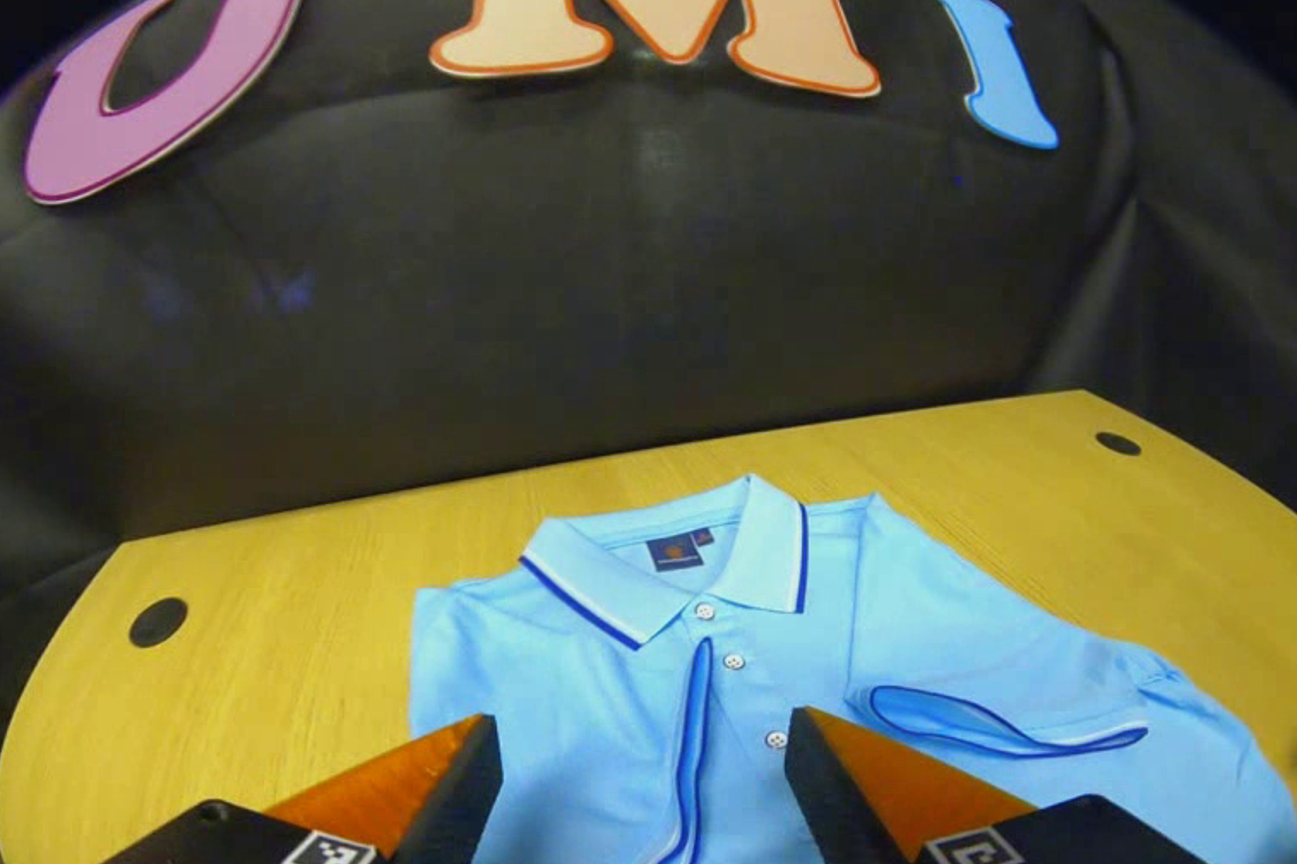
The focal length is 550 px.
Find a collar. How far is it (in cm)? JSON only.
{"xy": [612, 592], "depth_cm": 27.1}
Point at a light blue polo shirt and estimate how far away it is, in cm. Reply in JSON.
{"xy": [650, 683], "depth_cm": 22.2}
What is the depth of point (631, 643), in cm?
24.2
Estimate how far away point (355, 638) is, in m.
0.25
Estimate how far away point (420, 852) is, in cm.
7.6
